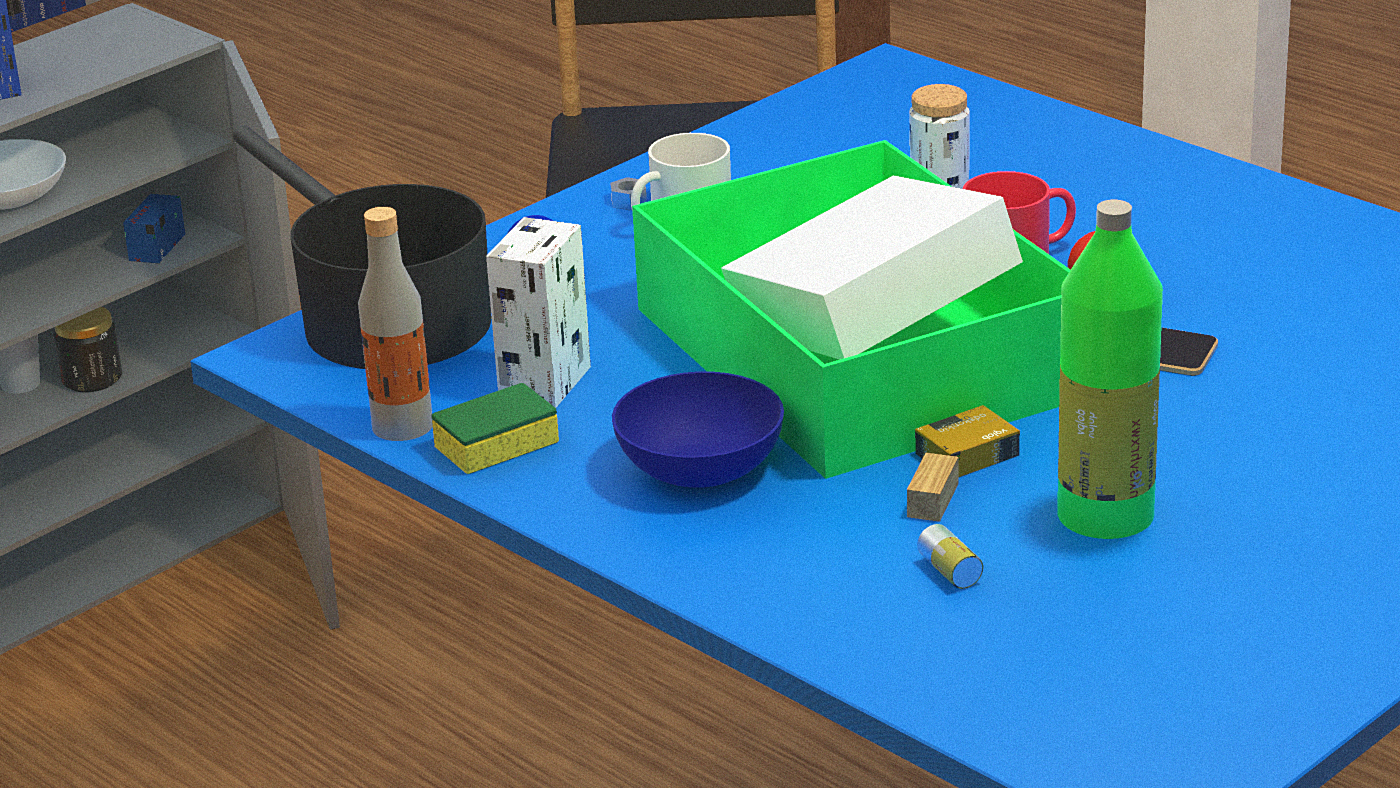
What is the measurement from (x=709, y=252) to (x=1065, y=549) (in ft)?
2.024

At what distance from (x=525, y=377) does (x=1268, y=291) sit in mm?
782

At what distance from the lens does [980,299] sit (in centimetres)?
305.7

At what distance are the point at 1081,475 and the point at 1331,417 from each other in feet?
1.087

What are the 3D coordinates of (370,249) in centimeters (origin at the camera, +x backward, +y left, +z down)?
(-281.3, 31.2, -13.7)

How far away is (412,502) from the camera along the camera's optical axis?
171.74 inches

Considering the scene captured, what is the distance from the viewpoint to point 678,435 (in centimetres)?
286.0

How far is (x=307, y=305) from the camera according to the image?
303.3 cm

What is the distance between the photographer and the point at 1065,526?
2.706 m

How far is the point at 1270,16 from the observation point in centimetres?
419.6

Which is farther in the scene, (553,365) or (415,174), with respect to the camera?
(415,174)

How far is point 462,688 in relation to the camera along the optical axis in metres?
3.944

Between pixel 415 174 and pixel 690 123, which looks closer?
pixel 690 123

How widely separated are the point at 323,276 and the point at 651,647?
1.164 m

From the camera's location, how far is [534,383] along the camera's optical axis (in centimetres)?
292.9

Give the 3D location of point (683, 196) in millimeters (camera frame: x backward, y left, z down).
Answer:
(-3070, 17, -204)

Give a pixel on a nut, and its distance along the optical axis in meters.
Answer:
(625,193), 3.308 meters

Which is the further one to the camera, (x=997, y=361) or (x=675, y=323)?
(x=675, y=323)
